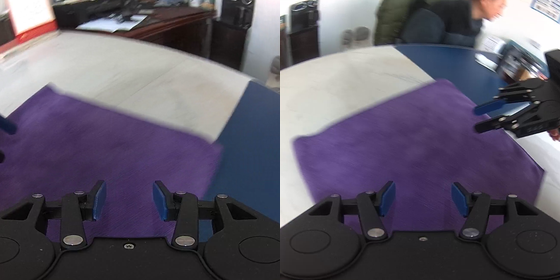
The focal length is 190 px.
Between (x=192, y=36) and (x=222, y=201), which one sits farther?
(x=192, y=36)

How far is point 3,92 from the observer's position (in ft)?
1.154

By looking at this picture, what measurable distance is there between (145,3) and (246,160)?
139.9 cm

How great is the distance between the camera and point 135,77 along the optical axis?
34.7 centimetres

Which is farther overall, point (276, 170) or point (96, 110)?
point (96, 110)

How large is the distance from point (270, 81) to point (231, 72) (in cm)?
147.3

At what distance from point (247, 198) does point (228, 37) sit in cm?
154.2

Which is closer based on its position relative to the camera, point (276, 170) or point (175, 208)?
point (175, 208)

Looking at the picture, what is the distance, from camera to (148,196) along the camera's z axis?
0.583 ft

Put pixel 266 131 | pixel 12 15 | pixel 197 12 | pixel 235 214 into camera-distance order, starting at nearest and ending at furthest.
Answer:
pixel 235 214 < pixel 266 131 < pixel 12 15 < pixel 197 12

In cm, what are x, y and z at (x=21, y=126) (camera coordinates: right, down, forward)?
(-18.5, -2.2, 25.5)

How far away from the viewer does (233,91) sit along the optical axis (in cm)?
31.5

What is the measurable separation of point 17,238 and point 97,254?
0.029 metres

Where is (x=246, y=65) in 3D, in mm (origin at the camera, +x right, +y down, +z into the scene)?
(1015, -696, 1486)

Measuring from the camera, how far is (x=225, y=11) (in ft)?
4.138

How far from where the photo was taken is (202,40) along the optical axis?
1.470 metres

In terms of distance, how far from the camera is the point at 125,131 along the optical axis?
0.785 ft

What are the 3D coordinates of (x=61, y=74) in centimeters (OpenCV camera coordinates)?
(-17.2, -14.5, 37.6)

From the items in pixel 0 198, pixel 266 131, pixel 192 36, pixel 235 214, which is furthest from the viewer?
pixel 192 36

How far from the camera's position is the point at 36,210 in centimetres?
7.0

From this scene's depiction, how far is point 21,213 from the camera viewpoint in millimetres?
70

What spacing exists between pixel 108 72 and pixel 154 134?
20.4 cm

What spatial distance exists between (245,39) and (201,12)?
1.379 feet
